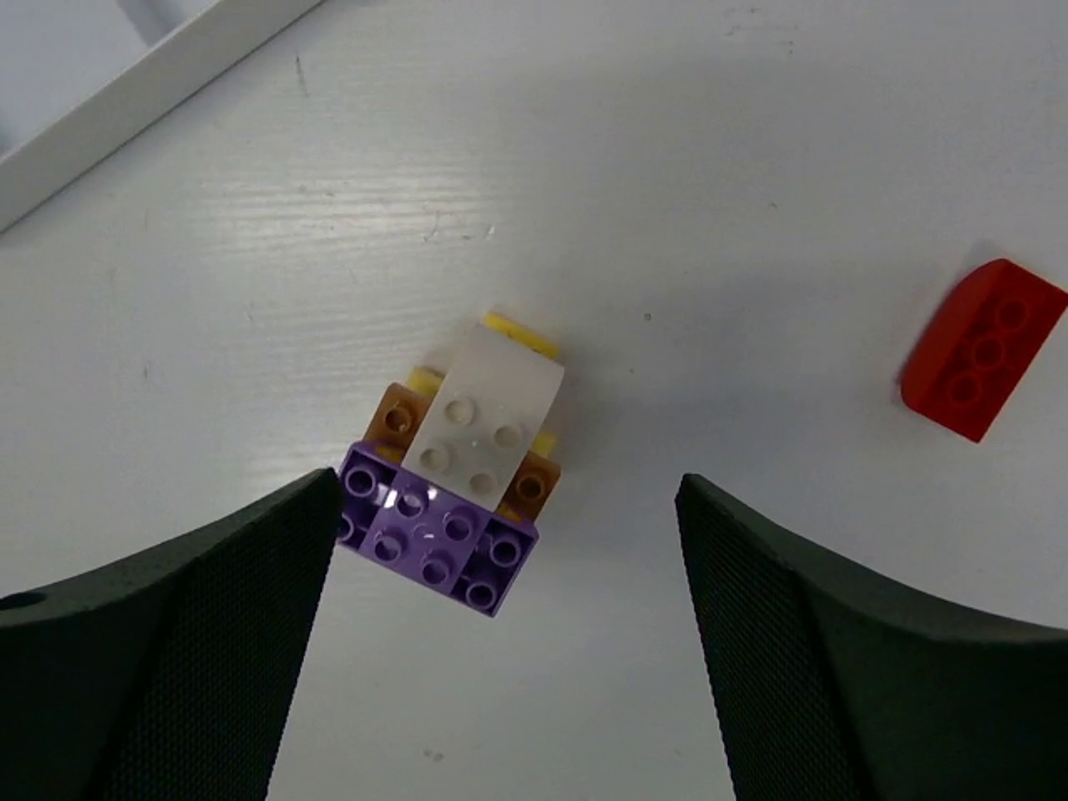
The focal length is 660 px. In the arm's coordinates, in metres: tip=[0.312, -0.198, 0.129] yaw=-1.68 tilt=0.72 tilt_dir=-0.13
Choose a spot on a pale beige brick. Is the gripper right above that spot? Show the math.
Pale beige brick: at (488, 431)
Where the gripper would land: (510, 439)
Offset right in the image ≈ -0.006 m
Offset up in the image ≈ 0.002 m
Image right, in the arm's axes = (cos(yaw), sin(yaw)) = (cos(-1.68), sin(-1.68)) = (-0.109, -0.994)
Image up, in the arm's axes = (-sin(yaw), cos(yaw)) = (0.994, -0.109)
Move = offset right × image right + offset up × image up = -0.006 × (-0.109, -0.994) + 0.002 × (0.994, -0.109) = (0.003, 0.006) m
Target = tip + move = (0.312, -0.198) + (0.003, 0.006) = (0.315, -0.192) m
Distance to move = √(0.003² + 0.006²) = 0.007 m
Lined up (within 0.02 m)? 0.007 < 0.02, so yes
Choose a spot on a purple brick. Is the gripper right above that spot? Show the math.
Purple brick: at (438, 541)
Where the gripper would land: (510, 439)
Offset right in the image ≈ -0.022 m
Offset up in the image ≈ -0.032 m
Image right, in the arm's axes = (cos(yaw), sin(yaw)) = (cos(-1.68), sin(-1.68)) = (-0.109, -0.994)
Image up, in the arm's axes = (-sin(yaw), cos(yaw)) = (0.994, -0.109)
Move = offset right × image right + offset up × image up = -0.022 × (-0.109, -0.994) + (-0.032) × (0.994, -0.109) = (-0.029, 0.025) m
Target = tip + move = (0.312, -0.198) + (-0.029, 0.025) = (0.283, -0.173) m
Distance to move = √((-0.029)² + 0.025²) = 0.038 m
Lined up (within 0.02 m)? 0.038 ≥ 0.02, so no
